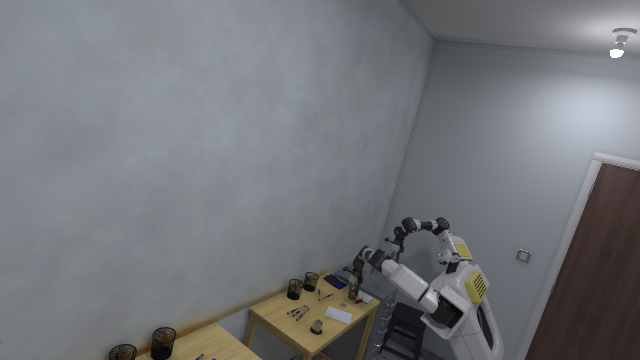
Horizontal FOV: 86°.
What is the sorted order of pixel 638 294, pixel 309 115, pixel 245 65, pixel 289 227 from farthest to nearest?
pixel 638 294, pixel 289 227, pixel 309 115, pixel 245 65

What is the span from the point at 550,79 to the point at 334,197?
178.9 centimetres

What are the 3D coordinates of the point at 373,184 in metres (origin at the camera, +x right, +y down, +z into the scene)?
(0.431, 0.036, 2.786)

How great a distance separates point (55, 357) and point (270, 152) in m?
1.108

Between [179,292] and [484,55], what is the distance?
8.913ft

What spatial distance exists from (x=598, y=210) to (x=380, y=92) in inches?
66.71

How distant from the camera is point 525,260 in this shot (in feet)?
8.536

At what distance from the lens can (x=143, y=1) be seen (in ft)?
3.420

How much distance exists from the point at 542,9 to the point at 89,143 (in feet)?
7.436

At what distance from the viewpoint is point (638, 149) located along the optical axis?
224.1 cm

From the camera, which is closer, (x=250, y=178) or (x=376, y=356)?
(x=250, y=178)

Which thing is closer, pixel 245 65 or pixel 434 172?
pixel 245 65

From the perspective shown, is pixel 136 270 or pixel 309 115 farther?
pixel 309 115

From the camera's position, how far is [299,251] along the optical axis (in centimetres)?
218.4

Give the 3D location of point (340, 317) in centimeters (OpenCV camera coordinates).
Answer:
(12.0, 80.7, 202.8)

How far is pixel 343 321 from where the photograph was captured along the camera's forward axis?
199.7cm

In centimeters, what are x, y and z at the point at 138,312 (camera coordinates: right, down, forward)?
(-71.3, 52.0, 135.8)

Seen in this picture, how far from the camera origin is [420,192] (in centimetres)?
305.5

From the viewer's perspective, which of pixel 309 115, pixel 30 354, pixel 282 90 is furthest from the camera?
pixel 309 115

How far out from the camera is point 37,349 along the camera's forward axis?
3.596 feet

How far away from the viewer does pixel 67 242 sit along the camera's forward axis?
107.3 centimetres

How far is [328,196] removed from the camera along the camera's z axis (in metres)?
2.269

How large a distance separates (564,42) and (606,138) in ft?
2.314
